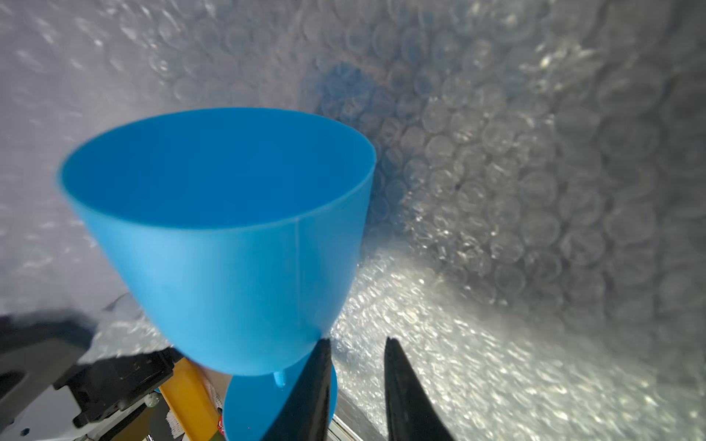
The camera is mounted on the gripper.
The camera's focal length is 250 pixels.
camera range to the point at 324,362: 8 centimetres
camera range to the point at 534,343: 9 centimetres
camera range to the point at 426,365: 13 centimetres
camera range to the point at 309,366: 8 centimetres
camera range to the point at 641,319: 7 centimetres
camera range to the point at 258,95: 13 centimetres
